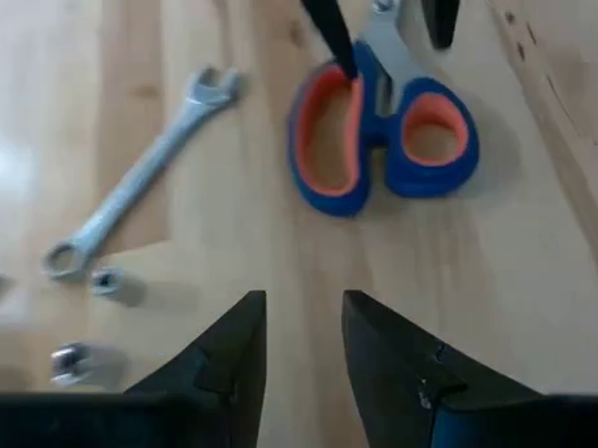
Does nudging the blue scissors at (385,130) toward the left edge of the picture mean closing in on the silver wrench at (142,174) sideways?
yes
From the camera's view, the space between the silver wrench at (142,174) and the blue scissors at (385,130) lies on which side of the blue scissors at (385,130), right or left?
left
